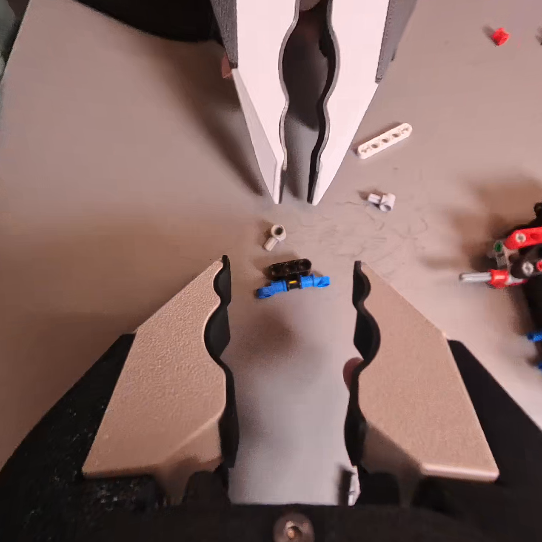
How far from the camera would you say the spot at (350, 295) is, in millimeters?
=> Approximately 184 mm.
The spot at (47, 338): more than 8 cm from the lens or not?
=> Yes.
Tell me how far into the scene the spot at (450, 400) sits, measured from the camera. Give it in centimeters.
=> Approximately 7.0 cm.
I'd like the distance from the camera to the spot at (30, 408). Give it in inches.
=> Approximately 6.8 in.
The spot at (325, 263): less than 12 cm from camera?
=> No.
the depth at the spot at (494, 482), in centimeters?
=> Approximately 5.5 cm.
